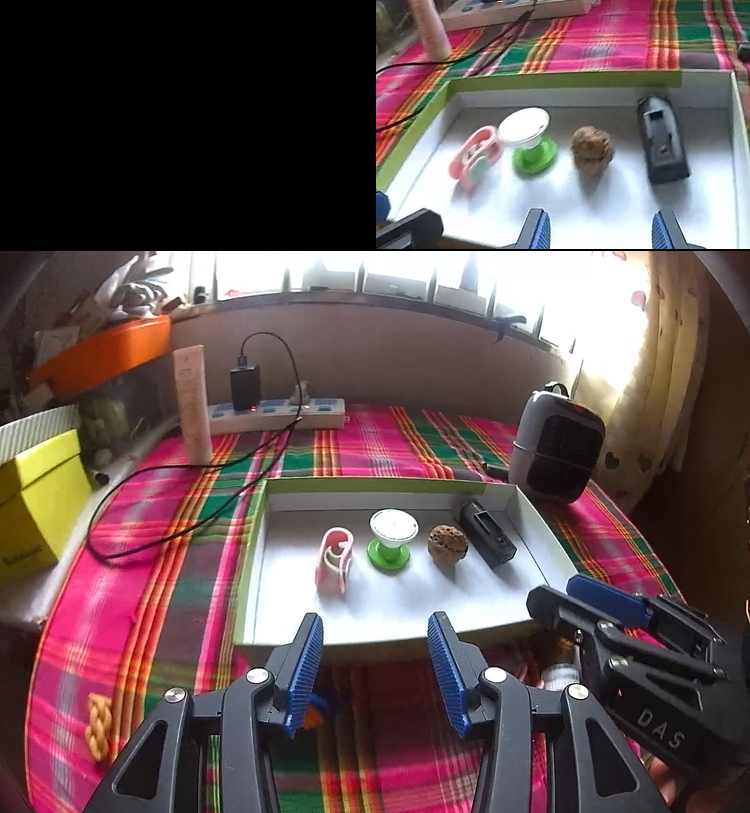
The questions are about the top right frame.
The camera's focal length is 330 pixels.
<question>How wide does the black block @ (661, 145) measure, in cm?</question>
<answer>2.5 cm</answer>
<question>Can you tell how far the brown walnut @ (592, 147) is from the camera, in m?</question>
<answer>0.204 m</answer>
